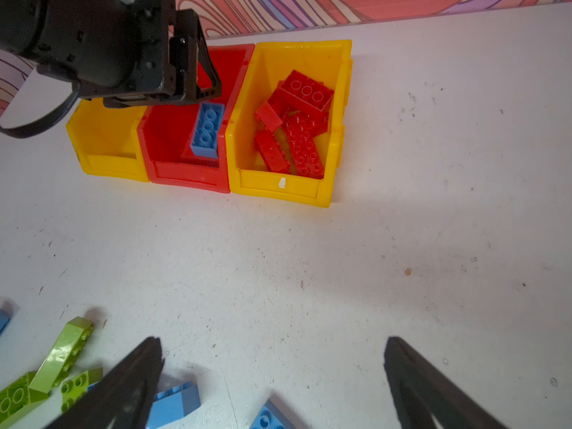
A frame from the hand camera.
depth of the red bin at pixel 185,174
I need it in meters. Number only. 0.298
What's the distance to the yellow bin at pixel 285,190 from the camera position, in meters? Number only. 0.272
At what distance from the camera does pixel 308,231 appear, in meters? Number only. 0.289
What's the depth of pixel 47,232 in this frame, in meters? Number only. 0.347
